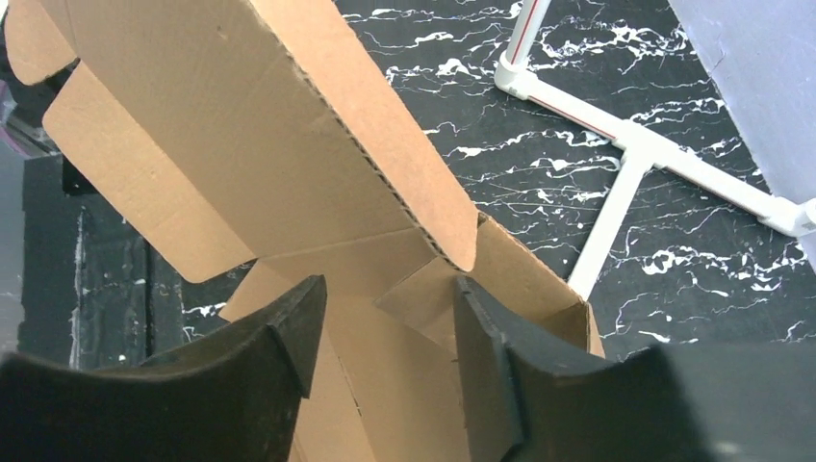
### How far would the fingers have to move in a straight line to touch the white pipe located at column 528, row 34? Give it in cm. No need to be exact. Leave out the unit.
40

